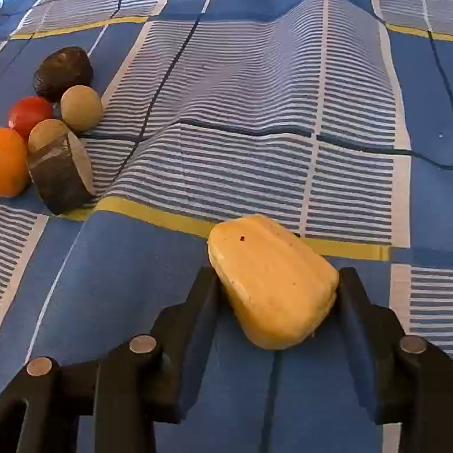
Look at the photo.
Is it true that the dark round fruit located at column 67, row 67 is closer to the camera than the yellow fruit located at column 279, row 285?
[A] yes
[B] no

[B]

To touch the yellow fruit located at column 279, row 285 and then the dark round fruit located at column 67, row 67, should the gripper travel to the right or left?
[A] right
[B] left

[B]

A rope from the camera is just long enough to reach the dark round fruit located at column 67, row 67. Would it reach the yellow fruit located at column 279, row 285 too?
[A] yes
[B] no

[A]

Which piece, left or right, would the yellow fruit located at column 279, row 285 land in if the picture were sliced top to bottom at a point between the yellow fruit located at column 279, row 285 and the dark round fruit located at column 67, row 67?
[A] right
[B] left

[A]

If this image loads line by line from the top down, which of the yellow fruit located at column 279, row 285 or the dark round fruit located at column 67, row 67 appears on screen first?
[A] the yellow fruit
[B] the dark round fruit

[B]

